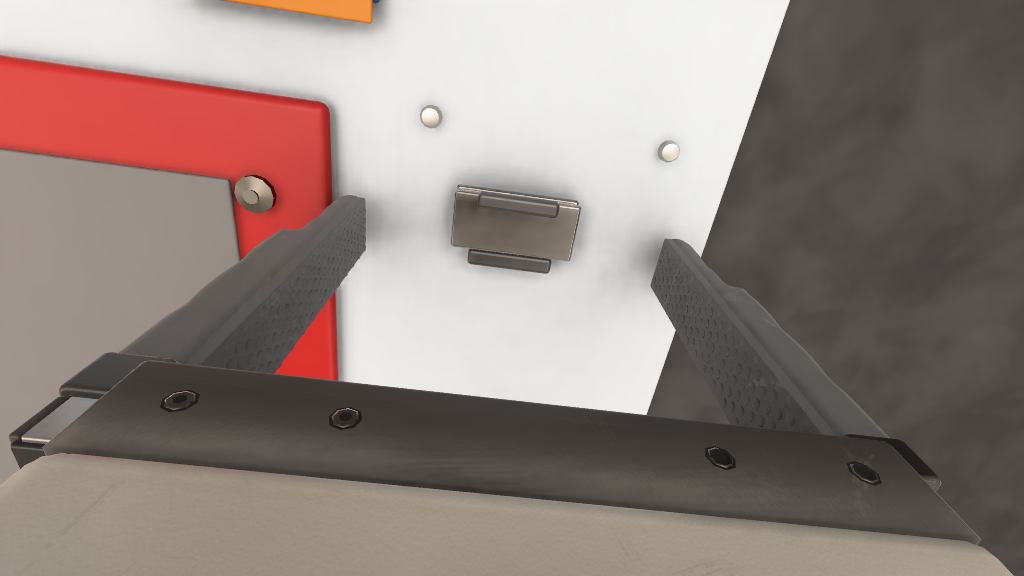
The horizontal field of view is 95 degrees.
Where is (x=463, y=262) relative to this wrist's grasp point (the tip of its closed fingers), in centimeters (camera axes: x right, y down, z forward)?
(-2.4, 0.7, 1.5)

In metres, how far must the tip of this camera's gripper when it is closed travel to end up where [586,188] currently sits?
0.04

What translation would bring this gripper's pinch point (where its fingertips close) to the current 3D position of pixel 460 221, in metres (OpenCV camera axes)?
(-0.023, -0.009, -0.006)

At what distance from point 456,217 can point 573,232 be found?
0.05m

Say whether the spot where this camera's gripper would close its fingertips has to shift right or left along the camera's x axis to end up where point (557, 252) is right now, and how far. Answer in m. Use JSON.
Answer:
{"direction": "right", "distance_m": 0.019}

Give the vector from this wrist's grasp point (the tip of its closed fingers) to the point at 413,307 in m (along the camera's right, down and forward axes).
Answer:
(-0.050, 0.029, 0.026)

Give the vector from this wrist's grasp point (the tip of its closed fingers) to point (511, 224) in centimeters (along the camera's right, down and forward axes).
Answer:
(-0.1, -0.8, -0.5)

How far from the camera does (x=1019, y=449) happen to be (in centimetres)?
28.5

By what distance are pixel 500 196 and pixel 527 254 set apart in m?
0.03

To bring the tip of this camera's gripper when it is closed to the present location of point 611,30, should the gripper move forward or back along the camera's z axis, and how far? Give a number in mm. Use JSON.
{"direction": "back", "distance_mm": 28}

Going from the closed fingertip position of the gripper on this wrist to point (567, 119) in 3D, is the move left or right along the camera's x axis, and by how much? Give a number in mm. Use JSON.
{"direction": "right", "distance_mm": 22}

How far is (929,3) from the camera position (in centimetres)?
18.1

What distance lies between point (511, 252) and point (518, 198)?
1.03 inches

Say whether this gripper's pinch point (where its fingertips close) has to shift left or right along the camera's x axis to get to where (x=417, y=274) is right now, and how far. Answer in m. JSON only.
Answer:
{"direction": "left", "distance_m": 0.046}

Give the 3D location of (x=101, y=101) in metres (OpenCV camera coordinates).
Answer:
(-0.160, -0.073, 0.183)

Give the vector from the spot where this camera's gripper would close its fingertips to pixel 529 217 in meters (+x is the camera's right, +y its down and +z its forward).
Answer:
(0.007, -0.011, -0.006)

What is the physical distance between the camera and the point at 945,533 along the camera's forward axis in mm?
67

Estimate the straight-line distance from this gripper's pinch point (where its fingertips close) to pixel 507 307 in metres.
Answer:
0.04

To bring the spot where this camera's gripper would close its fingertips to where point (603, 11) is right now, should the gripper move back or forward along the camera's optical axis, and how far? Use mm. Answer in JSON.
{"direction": "back", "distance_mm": 31}

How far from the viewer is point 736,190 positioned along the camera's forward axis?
21.4 centimetres
